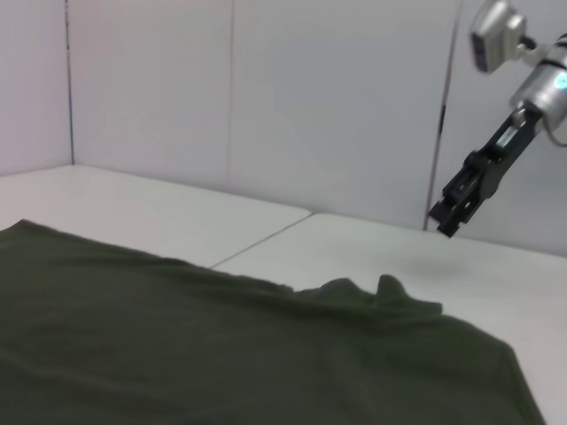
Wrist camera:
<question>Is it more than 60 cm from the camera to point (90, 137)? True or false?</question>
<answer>true</answer>
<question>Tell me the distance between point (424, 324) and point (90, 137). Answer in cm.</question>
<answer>Around 82.9 cm, point to point.</answer>
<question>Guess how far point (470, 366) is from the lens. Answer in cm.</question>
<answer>45.6 cm from the camera.</answer>
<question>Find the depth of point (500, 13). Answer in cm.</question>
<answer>58.1 cm.</answer>
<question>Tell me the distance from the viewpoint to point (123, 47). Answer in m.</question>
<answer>Estimated at 1.017 m.</answer>
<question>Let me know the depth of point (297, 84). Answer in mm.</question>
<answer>The depth is 891 mm.</answer>
